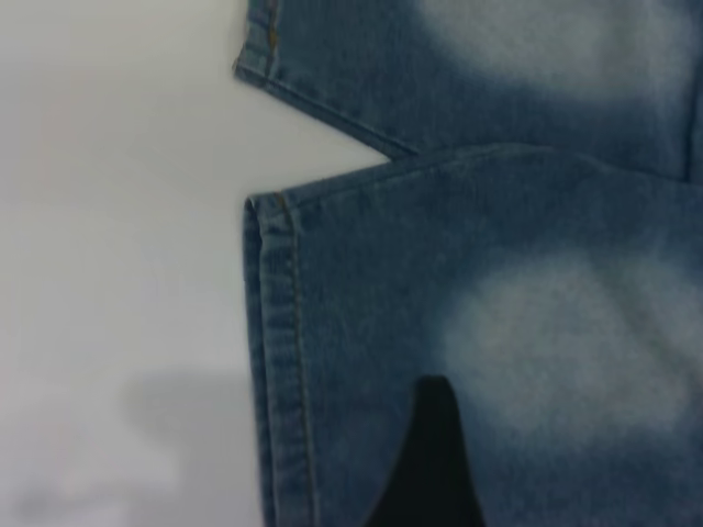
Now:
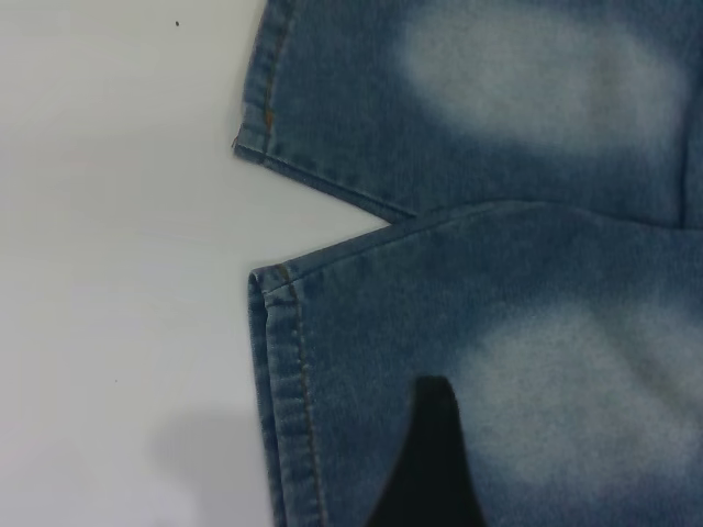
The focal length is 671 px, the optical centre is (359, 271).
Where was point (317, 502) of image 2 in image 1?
[304, 433]
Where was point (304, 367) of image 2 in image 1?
[297, 299]
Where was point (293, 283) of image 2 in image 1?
[290, 213]
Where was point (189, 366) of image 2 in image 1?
[178, 291]
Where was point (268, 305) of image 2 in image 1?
[263, 233]
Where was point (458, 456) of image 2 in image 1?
on the gripper
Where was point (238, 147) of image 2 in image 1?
[240, 68]
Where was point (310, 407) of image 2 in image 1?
[301, 340]
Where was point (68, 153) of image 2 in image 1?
[59, 60]
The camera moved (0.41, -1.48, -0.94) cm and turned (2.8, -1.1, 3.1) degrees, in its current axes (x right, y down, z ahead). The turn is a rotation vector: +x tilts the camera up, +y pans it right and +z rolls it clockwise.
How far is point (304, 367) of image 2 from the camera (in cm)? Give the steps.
In image 1: (297, 299)
Lens distortion: small
With the camera's turn undone = (297, 299) rotated by (-2.8, 1.1, -3.1) degrees = (312, 335)
Disparity in y = 335 - 367 = -32 px
Pixels from centre = 335 - 271 = 64 px
Depth = (focal length · move down - pixels from centre · move ahead) / disparity = (671 · (-1.48) - 64 · (-0.94)) / (-32) = (-993.08 - (-60.16)) / (-32) = -932.92 / (-32) = 29.2 cm
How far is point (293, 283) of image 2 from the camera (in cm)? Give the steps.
In image 1: (290, 213)
Lens distortion: small
With the camera's turn undone = (290, 213) rotated by (-2.8, 1.1, -3.1) degrees = (301, 249)
Disparity in y = 249 - 283 = -34 px
Pixels from centre = 249 - 271 = -22 px
Depth = (focal length · move down - pixels from centre · move ahead) / disparity = (671 · (-1.48) - (-22) · (-0.94)) / (-34) = (-993.08 - 20.68) / (-34) = -1013.76 / (-34) = 29.8 cm
